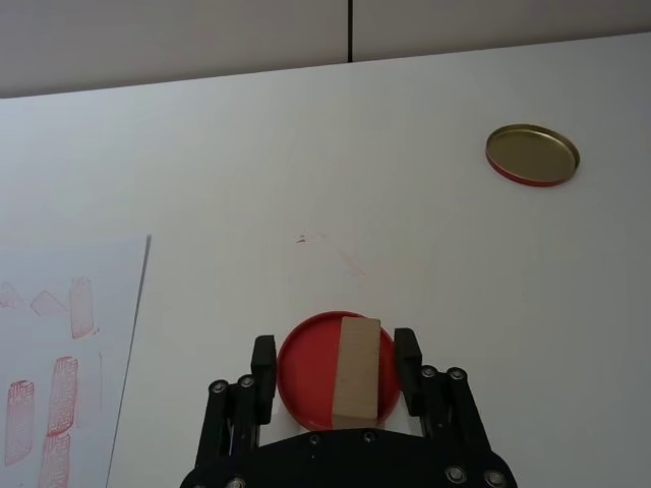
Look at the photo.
Q: i need the depth for the point at (208,241)
(in cm)
A: 26.7 cm
Q: i need the depth for the point at (131,294)
(in cm)
A: 24.5 cm
Q: i need the depth for the point at (317,74)
(in cm)
A: 37.0 cm
Q: i need the depth for the point at (272,269)
(in cm)
A: 25.2 cm
Q: i need the depth for the point at (255,22)
(in cm)
A: 35.4 cm
Q: i need the depth for the point at (446,310)
(in cm)
A: 23.0 cm
Q: Need depth of the point at (149,425) from the camera. (in cm)
A: 19.9 cm
Q: Measure how far the point at (149,425) and the point at (255,22) are from each other. (in cm)
A: 32.9 cm
